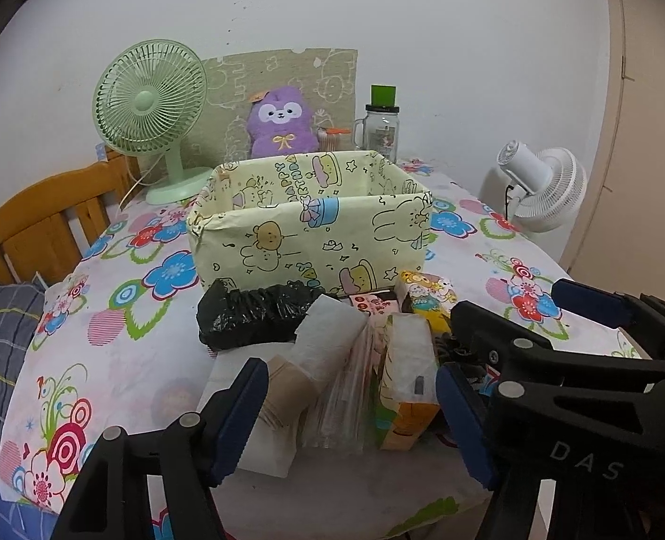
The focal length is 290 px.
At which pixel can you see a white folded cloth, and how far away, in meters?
(271, 448), 0.136 meters

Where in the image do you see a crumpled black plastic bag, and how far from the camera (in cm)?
[258,314], 20.3 cm

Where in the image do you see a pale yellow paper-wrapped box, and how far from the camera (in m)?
[310,236], 0.216 m

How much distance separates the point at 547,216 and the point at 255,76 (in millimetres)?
814

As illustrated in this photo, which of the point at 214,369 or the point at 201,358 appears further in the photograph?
the point at 201,358

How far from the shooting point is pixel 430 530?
0.11 metres

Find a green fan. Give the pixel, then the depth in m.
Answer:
[152,104], 0.348 m

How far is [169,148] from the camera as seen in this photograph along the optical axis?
0.44 meters

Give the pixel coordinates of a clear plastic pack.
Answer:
(343, 396)

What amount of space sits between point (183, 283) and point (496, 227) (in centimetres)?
43.5

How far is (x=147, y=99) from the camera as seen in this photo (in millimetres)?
337

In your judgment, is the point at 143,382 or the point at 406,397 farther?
the point at 143,382

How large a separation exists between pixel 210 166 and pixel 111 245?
1.143 feet

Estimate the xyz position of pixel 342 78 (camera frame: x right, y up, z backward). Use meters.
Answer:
(0.016, 0.463, -0.589)

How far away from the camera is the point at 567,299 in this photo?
13.6 cm

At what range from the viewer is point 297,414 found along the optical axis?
0.14 m

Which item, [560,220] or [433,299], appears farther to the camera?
[560,220]

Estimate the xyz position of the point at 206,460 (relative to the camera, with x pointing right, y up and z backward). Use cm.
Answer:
(-3.6, -5.1, -6.1)

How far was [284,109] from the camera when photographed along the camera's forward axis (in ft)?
1.77

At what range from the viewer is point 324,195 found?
0.35 meters

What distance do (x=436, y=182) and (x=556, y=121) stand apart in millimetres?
738

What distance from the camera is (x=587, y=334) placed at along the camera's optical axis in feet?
0.69
